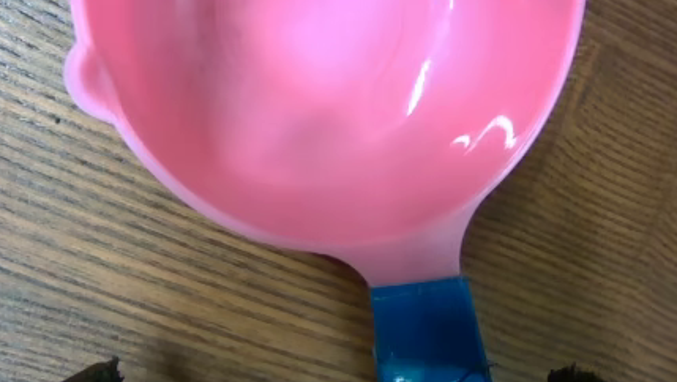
A string stretched from the point at (104,247) to the pink plastic scoop seen at (317,73) would measure 6 centimetres.
Checking the pink plastic scoop seen at (317,73) against the point at (666,111), the farther from the camera turns out to be the point at (666,111).
The image puts the point at (333,65) at a depth of 10 centimetres.
From where the picture was taken, the point at (460,152) is about 9 centimetres away.
In this image, the depth of the point at (377,174) is roughly 10 centimetres.
